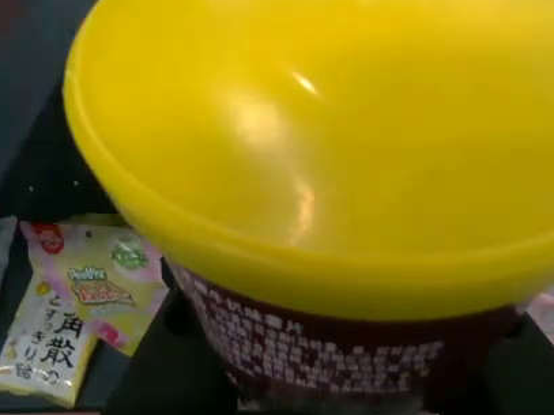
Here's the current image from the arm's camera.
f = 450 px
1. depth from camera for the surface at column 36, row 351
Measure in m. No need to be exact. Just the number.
0.56
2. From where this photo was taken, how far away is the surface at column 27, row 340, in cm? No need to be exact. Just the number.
57
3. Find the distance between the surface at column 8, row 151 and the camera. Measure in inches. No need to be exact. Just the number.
8
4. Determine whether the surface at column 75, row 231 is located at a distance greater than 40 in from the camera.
No.
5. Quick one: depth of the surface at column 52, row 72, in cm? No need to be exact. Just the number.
24
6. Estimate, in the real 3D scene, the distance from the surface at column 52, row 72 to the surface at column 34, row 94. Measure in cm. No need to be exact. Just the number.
2
